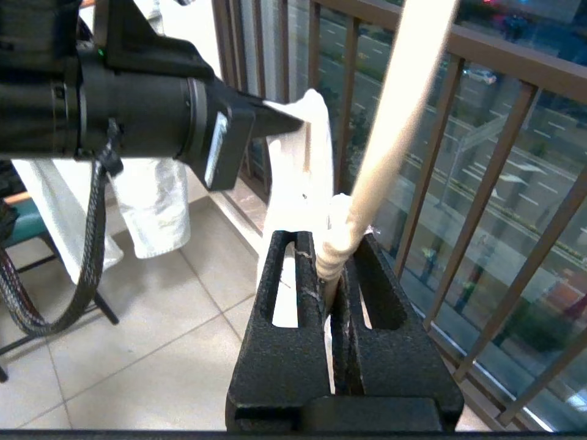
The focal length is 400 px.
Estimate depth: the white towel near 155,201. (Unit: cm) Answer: 109
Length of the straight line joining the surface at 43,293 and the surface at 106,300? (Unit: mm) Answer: 290
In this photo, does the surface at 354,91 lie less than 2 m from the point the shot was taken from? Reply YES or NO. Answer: YES
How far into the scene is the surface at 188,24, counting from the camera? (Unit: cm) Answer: 128
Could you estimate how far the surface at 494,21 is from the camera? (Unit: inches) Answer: 24
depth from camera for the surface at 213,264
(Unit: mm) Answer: 1619
